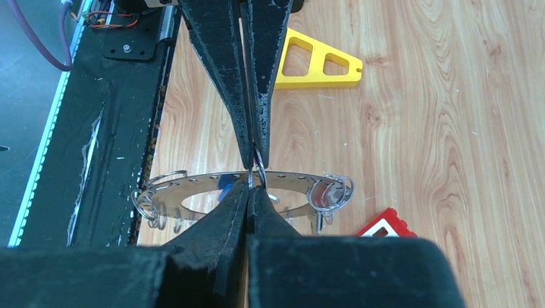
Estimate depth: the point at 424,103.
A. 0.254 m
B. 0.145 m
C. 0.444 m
C
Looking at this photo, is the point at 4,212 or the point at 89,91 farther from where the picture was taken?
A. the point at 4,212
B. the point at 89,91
B
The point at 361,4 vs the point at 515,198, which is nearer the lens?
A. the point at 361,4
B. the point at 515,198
B
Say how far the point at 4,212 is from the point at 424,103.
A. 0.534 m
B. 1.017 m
A
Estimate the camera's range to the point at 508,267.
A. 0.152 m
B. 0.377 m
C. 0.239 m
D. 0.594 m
B
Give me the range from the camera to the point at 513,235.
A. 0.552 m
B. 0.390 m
B
